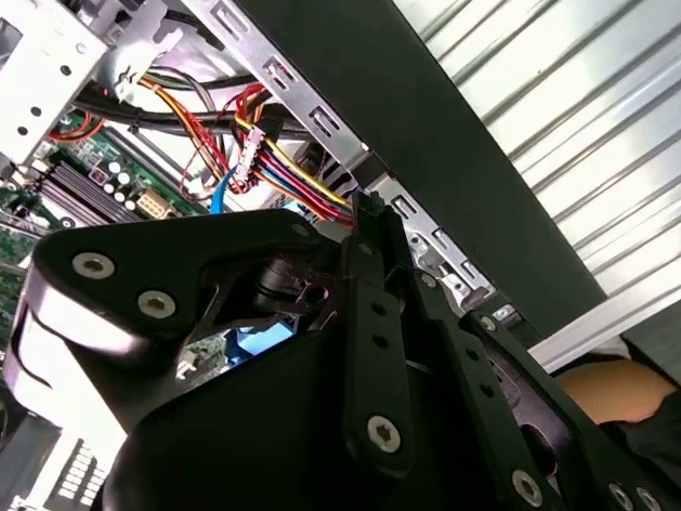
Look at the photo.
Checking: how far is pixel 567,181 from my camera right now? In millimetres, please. 363
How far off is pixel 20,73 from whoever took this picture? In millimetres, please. 145
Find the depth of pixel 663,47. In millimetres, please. 308
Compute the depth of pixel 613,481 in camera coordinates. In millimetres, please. 84
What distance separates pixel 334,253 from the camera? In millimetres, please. 121
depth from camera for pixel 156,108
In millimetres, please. 301
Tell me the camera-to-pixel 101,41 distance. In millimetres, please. 141
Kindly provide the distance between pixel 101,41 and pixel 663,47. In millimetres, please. 364
